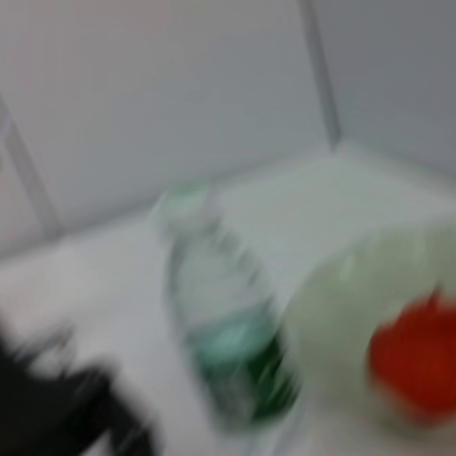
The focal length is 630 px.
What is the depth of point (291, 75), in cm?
87.3
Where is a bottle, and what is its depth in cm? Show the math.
Location: (219, 292)
Edges: (181, 188), (265, 424)
Size in the image = sqrt((265 - 181)^2 + (424 - 188)^2) = 251 px
Actual size ≈ 15.1 cm
Distance = focal length * actual size / size in the image = 630 * 15.1 / 251 = 37.9 cm
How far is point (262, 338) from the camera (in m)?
0.36
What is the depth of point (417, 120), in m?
0.72
